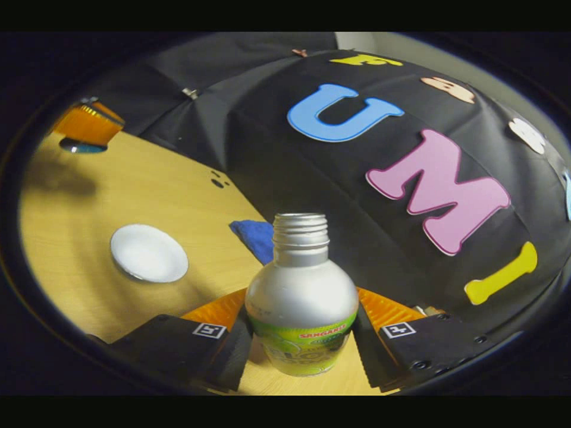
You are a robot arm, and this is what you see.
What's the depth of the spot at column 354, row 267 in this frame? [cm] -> Its depth is about 48.0cm.
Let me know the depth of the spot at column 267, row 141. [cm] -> Somewhere near 54.0cm.
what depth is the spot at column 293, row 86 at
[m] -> Close to 0.436m.
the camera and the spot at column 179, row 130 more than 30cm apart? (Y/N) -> Y
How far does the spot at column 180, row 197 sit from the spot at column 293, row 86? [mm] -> About 459mm, straight-line.
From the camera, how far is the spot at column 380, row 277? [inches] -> Looks like 17.3in.
